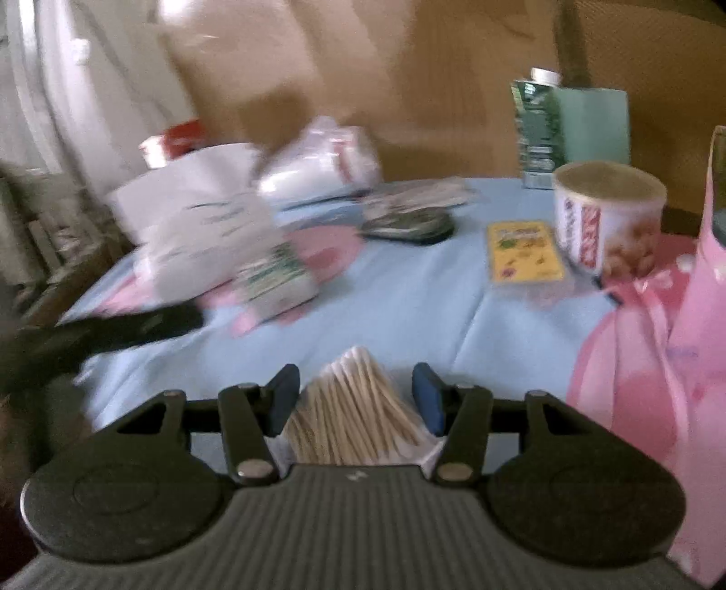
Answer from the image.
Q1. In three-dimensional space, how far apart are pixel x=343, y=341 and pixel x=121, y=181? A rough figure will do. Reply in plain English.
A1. The vector from pixel x=343, y=341 to pixel x=121, y=181 has a length of 0.76 metres.

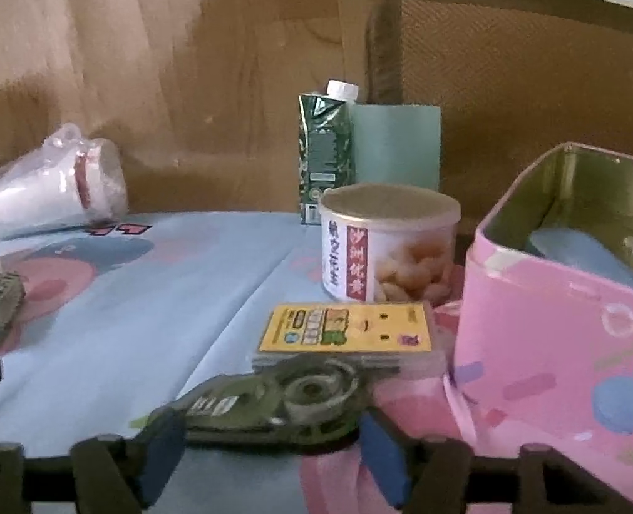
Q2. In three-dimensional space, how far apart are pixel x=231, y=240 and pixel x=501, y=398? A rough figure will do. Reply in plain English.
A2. The vector from pixel x=231, y=240 to pixel x=501, y=398 has a length of 0.26 metres.

